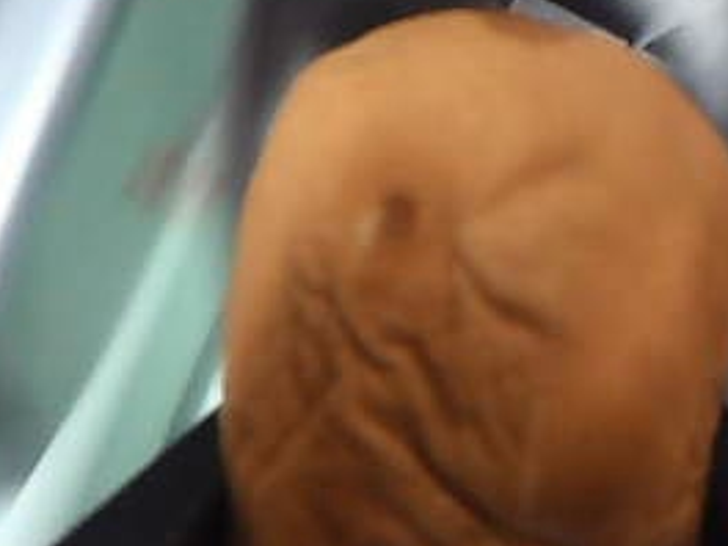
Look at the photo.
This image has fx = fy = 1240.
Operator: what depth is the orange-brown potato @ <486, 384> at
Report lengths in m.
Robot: 0.090 metres
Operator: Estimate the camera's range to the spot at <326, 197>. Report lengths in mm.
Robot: 98 millimetres
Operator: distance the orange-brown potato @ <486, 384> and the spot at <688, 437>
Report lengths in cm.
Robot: 1.6 centimetres
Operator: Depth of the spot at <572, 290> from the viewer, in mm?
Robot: 91 millimetres
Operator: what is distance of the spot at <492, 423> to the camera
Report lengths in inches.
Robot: 3.5 inches
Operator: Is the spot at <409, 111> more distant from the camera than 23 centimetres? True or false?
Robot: false
